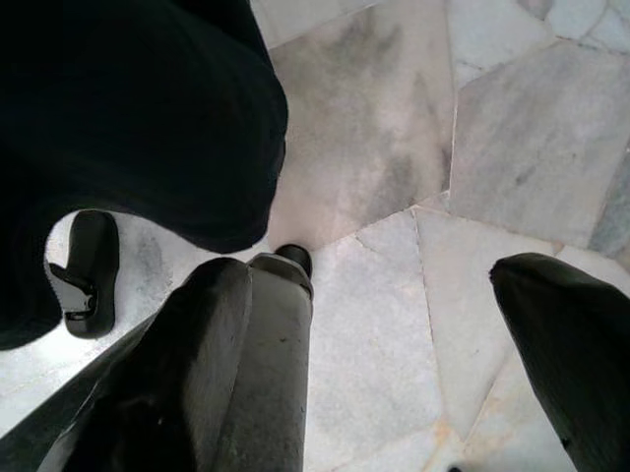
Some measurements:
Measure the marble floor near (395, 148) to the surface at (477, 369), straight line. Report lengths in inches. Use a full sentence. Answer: The surface at (477, 369) lies at a distance from the marble floor near (395, 148) of about 14.6 inches.
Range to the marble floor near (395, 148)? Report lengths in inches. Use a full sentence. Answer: The marble floor near (395, 148) lies at roughly 23.4 inches from the camera.
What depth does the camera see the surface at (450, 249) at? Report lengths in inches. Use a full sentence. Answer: The z-distance from the camera to the surface at (450, 249) is 23.9 inches.
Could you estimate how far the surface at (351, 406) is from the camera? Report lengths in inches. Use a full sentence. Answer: The surface at (351, 406) appears at a camera distance of 24.5 inches.
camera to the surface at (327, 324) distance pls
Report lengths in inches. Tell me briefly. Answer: The surface at (327, 324) is at a depth of 24.1 inches.
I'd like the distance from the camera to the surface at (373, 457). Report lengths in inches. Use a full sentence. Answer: The distance between the lens and the surface at (373, 457) is 24.9 inches.
